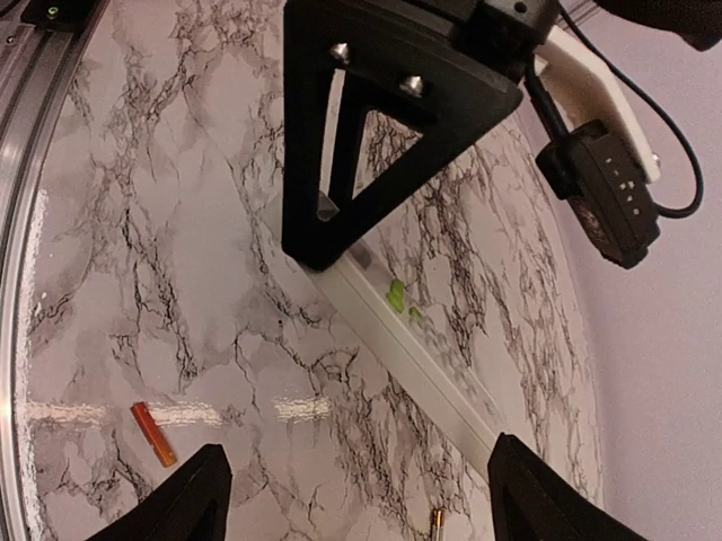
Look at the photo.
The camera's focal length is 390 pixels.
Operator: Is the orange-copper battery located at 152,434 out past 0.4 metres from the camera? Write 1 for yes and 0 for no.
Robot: 0
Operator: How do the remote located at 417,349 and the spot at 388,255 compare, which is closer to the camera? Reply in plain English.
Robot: It's the remote located at 417,349.
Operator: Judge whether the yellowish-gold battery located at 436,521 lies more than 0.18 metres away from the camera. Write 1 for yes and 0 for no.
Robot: 1
